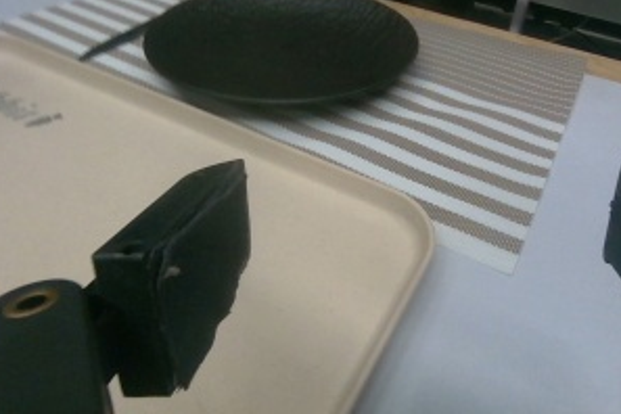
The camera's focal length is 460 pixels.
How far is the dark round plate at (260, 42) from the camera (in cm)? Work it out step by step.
Actual size ≈ 20.1 cm
Edge pixels: (145, 44), (417, 44)
Size in the image = 417 - 145 = 272 px
Distance from the camera = focal length · actual size / size in the image = 460 · 20.1 / 272 = 34.0 cm
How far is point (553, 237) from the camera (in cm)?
24.2
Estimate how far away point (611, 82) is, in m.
0.387
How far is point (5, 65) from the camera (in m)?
0.325
